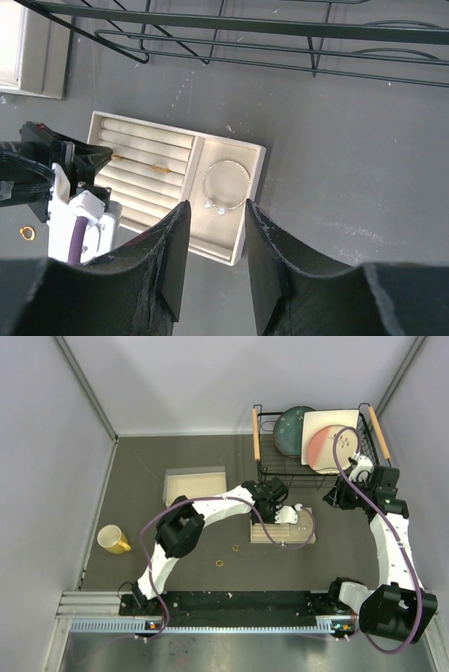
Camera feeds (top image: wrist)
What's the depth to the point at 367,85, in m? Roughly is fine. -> 0.28 m
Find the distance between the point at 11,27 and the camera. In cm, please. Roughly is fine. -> 33 cm
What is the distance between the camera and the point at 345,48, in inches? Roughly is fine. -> 11 in
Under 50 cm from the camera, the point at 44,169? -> yes
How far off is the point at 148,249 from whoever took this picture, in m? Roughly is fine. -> 0.08 m
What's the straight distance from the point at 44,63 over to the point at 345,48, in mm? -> 381 mm
